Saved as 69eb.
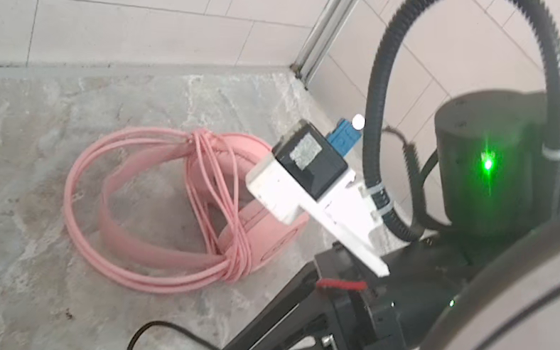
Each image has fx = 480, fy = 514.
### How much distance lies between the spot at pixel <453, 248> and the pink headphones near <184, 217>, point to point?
I'd say 15.1 inches.

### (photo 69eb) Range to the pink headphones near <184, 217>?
23.3 inches from the camera.

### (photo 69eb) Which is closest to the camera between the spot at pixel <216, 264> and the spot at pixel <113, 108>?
The spot at pixel <216, 264>, by the look of it.

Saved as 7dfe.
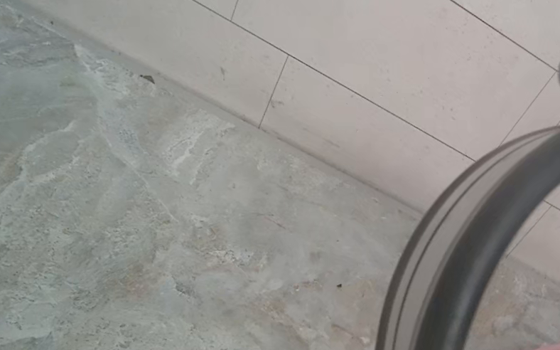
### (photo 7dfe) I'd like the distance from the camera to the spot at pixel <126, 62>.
About 20.7 inches from the camera.

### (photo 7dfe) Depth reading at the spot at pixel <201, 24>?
Estimated at 19.8 inches.

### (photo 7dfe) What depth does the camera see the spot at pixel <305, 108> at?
Depth: 20.5 inches.

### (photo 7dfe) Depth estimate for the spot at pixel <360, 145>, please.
20.7 inches or so.

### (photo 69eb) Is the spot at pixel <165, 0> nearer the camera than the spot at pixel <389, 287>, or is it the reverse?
Looks like the spot at pixel <389, 287>.

